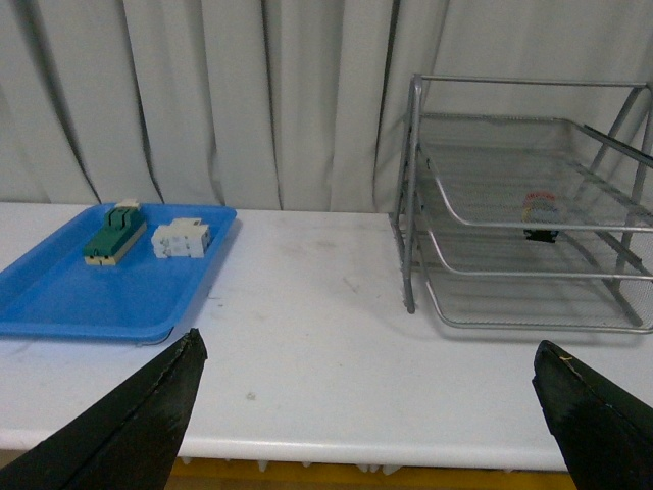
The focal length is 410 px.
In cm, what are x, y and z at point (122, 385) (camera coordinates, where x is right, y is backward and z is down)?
(-3.9, -7.8, 2.6)

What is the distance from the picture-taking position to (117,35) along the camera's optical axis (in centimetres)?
58.6

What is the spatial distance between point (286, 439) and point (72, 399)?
0.217 metres

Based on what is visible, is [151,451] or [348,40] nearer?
[151,451]

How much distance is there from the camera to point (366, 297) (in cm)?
54.0

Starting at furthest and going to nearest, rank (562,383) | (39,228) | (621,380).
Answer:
(39,228)
(621,380)
(562,383)

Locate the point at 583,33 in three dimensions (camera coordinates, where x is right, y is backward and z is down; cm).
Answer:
(36.8, -57.8, -31.2)

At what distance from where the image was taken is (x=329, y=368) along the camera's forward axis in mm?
435

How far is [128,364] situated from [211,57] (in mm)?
439

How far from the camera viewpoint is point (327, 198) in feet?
2.454

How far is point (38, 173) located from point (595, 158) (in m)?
0.920

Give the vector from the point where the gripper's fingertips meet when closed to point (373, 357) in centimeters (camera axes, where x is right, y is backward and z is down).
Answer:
(4.4, -34.7, 9.6)

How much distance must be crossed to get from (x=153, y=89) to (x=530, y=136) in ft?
1.982

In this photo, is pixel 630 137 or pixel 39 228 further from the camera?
pixel 39 228

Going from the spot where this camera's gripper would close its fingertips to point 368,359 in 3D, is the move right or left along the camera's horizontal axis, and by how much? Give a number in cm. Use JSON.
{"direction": "right", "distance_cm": 3.8}

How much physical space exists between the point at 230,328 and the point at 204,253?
0.169 m

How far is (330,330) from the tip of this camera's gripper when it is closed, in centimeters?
39.2

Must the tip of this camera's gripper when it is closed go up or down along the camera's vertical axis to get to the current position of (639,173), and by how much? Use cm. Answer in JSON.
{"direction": "up", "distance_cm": 12.1}

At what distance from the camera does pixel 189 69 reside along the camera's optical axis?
0.603 m

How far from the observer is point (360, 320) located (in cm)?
50.2

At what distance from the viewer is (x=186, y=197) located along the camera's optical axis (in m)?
0.736

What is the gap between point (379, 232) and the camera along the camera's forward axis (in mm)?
700

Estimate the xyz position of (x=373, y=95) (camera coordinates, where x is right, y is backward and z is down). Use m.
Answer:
(0.073, -0.623, -0.239)

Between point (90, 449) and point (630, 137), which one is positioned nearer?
point (90, 449)

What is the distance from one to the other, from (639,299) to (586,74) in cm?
34.0

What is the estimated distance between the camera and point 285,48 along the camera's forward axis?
584mm

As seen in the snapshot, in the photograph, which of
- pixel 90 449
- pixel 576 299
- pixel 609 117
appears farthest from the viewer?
pixel 609 117
